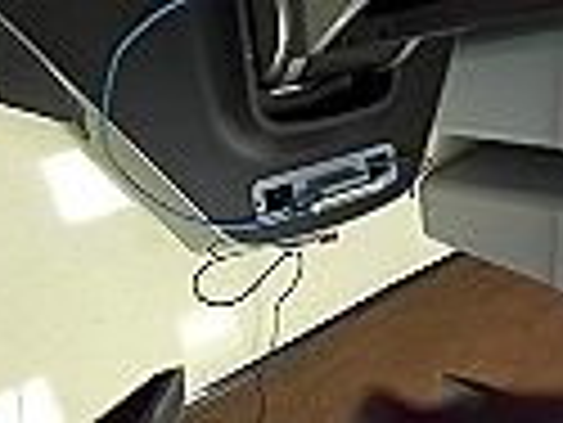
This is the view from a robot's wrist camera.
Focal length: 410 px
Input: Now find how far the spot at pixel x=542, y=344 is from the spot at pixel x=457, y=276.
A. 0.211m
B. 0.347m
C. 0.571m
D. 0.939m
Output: C
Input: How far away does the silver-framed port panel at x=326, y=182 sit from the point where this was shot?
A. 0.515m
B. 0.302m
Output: A
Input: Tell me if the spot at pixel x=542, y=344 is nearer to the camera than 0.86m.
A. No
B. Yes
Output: A
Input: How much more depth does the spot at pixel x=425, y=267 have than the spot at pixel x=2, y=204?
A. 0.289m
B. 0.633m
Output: B
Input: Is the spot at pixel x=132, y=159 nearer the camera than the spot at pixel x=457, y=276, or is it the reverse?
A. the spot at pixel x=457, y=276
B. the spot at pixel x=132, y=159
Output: B
